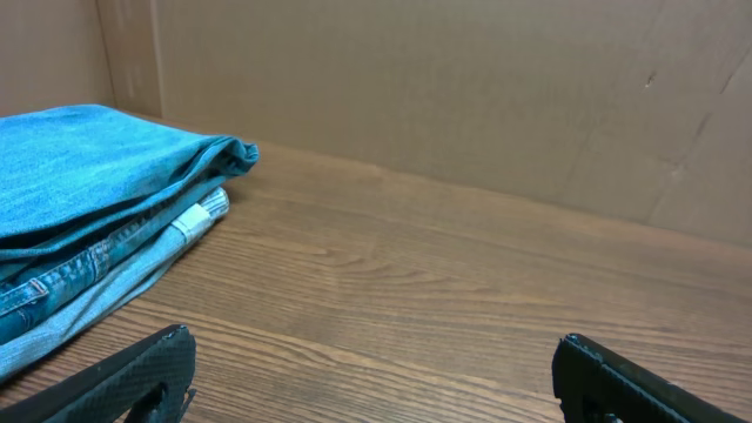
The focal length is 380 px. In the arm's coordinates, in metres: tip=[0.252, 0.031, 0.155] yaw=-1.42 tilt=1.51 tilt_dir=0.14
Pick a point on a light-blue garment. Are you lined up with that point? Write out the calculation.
Light-blue garment: at (134, 275)
Going straight down, the gripper lands: below the image
Gap right in the image ≈ -0.169 m
Gap up in the image ≈ 0.171 m
Image right, in the arm's axes = (cos(yaw), sin(yaw)) = (cos(-1.42), sin(-1.42)) = (0.150, -0.989)
Image up, in the arm's axes = (-sin(yaw), cos(yaw)) = (0.989, 0.150)
Move = gap right × image right + gap up × image up = -0.169 × (0.150, -0.989) + 0.171 × (0.989, 0.150) = (0.144, 0.193) m
Target = tip + move = (0.252, 0.031) + (0.144, 0.193) = (0.396, 0.224) m
Length of the move = √(0.144² + 0.193²) = 0.241 m
Lined up (within 0.02 m)? 0.241 ≥ 0.02, so no
